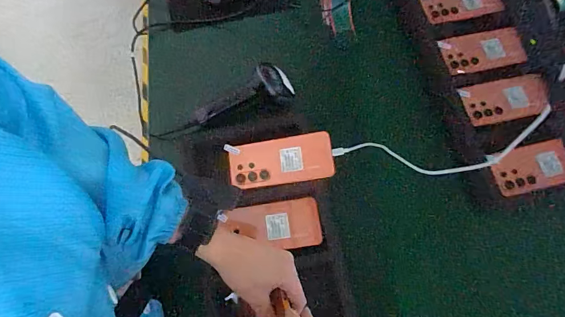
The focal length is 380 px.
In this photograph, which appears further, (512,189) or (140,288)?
(512,189)

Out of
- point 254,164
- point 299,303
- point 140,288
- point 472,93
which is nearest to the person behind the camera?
point 299,303

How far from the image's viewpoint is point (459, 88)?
68.9cm

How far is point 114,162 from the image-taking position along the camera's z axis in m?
0.375

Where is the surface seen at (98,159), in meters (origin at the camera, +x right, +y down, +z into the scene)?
(-0.176, 0.001, 0.356)

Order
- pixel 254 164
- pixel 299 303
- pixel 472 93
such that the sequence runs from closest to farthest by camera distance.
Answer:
pixel 299 303
pixel 254 164
pixel 472 93

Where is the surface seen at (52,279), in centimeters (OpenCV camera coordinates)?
(-16.0, 8.4, 25.7)

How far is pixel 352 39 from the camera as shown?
69.8 cm

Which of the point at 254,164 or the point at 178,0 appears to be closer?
the point at 254,164

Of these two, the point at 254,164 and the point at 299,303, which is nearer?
the point at 299,303

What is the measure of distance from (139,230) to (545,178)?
0.639 meters

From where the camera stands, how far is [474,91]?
68.8cm

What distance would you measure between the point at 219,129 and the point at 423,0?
473 mm

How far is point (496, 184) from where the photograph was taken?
2.100ft

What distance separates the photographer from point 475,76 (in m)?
0.700

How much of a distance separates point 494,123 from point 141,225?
60.3 cm

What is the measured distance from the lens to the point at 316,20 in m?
0.704

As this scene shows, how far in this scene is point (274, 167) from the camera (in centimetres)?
60.9

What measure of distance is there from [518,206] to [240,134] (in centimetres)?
47.1

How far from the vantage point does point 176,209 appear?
38.7 centimetres

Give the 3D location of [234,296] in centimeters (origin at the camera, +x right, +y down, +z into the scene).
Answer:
(-7.3, 20.8, 55.9)

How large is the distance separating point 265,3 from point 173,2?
0.603ft

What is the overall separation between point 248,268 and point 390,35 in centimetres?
51.8
